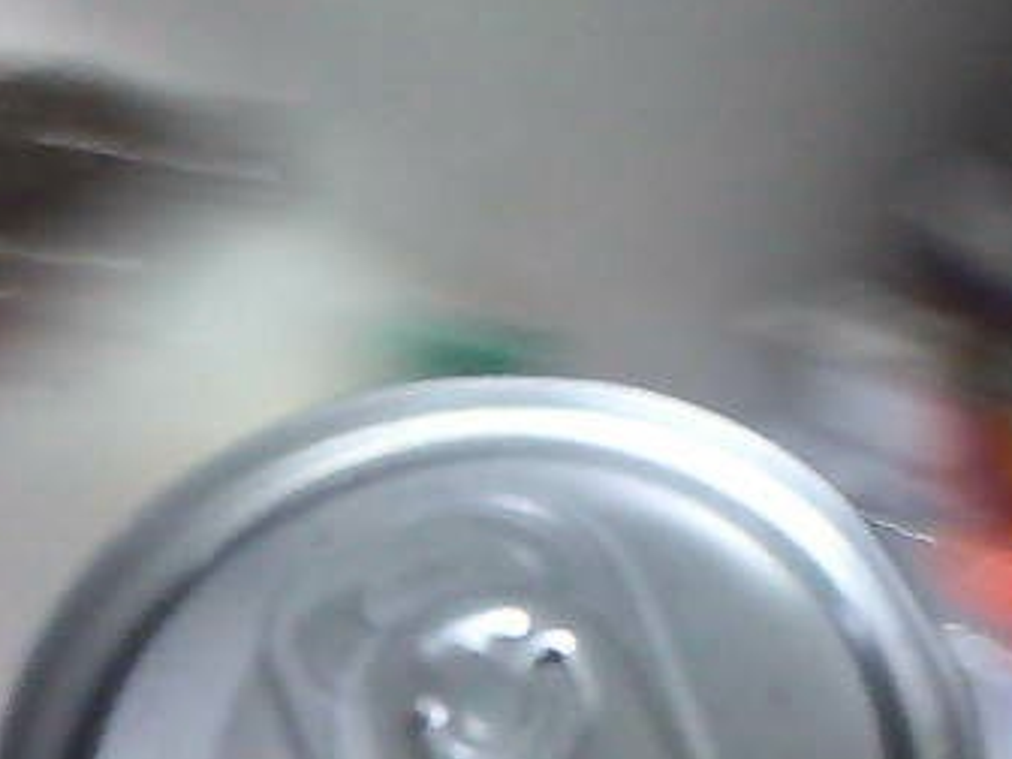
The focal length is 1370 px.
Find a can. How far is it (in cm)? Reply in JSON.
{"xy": [492, 676], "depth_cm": 8.5}
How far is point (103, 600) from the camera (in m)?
0.08
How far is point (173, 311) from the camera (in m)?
0.23
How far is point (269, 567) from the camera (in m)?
0.09
